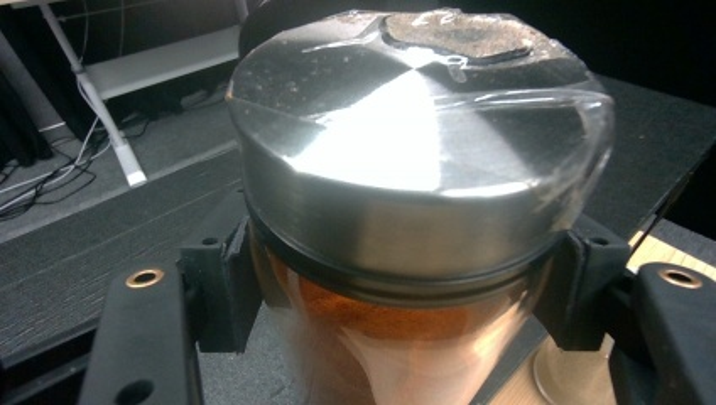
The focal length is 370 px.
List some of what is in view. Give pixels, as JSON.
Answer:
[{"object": "black shelf", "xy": [103, 245]}]

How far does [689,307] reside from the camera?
0.202 feet

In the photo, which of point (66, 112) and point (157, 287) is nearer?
point (157, 287)

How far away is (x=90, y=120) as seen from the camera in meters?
1.787

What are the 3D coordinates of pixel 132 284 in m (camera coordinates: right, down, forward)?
(-0.044, 0.016, 0.071)

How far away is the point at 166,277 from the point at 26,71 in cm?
212.5

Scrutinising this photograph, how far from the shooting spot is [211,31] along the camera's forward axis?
1884 millimetres

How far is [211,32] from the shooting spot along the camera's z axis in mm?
1878

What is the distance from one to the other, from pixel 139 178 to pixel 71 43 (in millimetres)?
667

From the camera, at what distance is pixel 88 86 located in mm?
1558

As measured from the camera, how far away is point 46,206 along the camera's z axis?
4.789 ft

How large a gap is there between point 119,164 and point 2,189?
1.483 ft

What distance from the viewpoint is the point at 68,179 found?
1.586 m

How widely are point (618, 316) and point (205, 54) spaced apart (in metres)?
2.034

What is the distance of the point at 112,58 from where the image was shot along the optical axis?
5.533ft

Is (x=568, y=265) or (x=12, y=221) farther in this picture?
(x=12, y=221)

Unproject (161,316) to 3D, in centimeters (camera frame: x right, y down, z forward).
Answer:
(-3.4, 1.9, 6.2)

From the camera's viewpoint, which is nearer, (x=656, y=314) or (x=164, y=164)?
(x=656, y=314)
